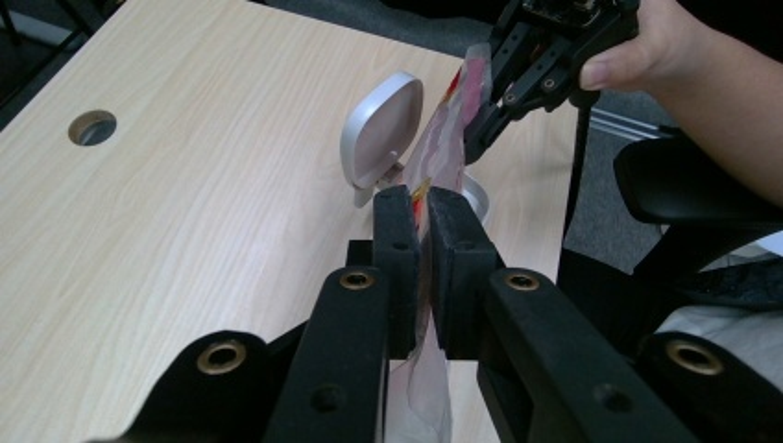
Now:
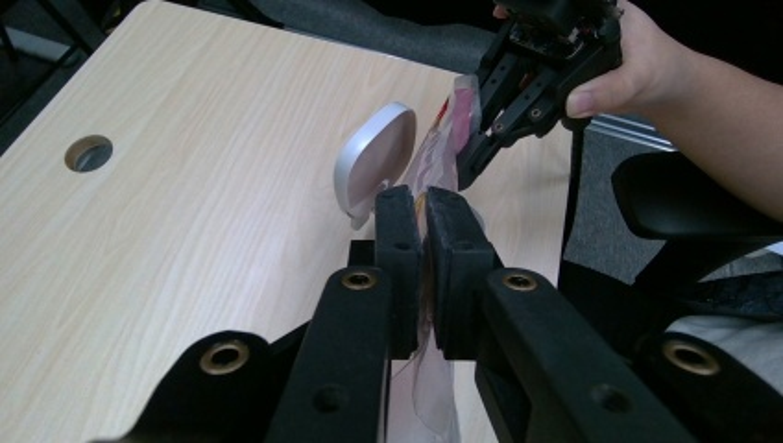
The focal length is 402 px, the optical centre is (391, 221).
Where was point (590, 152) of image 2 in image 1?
[591, 149]
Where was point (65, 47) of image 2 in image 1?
[67, 32]
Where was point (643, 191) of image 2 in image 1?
[646, 176]
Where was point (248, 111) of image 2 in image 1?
[253, 90]
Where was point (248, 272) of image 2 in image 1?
[250, 248]
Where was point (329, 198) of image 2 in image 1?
[333, 177]
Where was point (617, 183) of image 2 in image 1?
[619, 171]
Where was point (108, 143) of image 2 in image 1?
[112, 118]
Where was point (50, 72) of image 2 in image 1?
[52, 57]
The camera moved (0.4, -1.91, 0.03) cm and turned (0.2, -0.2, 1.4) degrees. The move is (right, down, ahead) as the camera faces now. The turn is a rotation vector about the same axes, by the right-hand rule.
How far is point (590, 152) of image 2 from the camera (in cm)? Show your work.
Same point in image 1: (591, 149)
Lens distortion: small
Without the rotation = (591, 149) rotated by (-0.2, 0.2, -1.4) degrees = (591, 145)
Shift in y = 145 − 152 = -7 px, too small to triangulate
Estimated depth ≈ 123.4 cm
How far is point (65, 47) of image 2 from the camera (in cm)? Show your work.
Same point in image 1: (67, 32)
Lens distortion: small
Without the rotation = (67, 32) rotated by (-0.2, 0.2, -1.4) degrees = (65, 42)
Shift in y = 42 − 47 = -5 px, too small to triangulate
Estimated depth ≈ 127.8 cm
